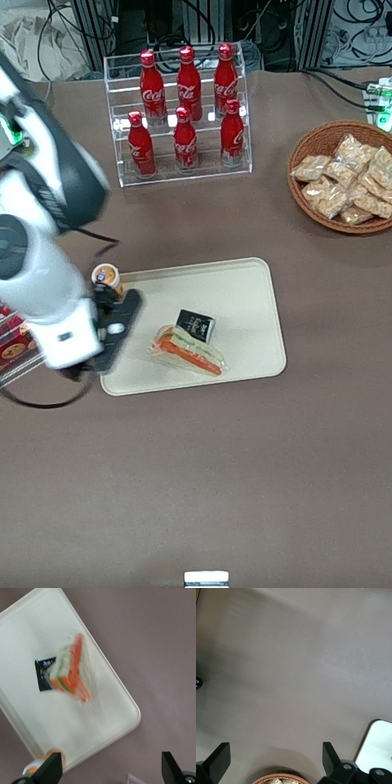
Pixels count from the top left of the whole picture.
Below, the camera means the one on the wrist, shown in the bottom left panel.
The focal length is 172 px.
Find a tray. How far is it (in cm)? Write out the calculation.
Pixel: (19, 645)
Edge pixels: (5, 610), (98, 751)
Size in the image = √((98 - 5)² + (751 - 610)²) = 169 px
Real size ≈ 39.3 cm
Distance from the camera = focal length · real size / size in the image = 172 · 39.3 / 169 = 40.0 cm
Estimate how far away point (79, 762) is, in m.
0.40
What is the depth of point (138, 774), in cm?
39.9
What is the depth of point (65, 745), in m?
0.40
